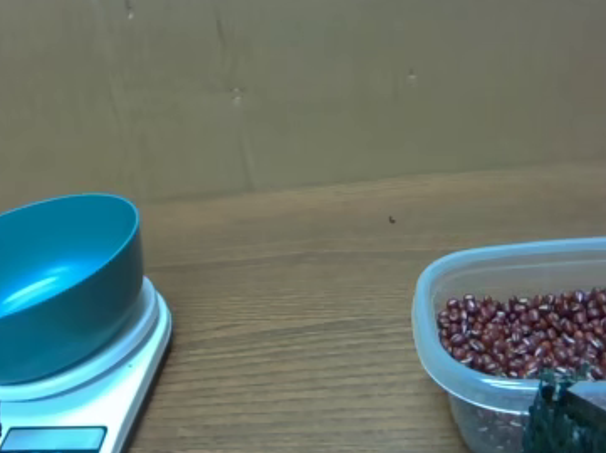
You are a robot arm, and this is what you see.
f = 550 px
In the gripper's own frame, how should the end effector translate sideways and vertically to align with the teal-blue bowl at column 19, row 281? Left 20.0 centimeters / down 16.0 centimeters
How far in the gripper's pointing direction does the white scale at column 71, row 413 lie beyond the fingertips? 18.0 centimeters
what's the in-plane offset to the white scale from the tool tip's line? Left 12.1 centimeters / down 18.0 centimeters
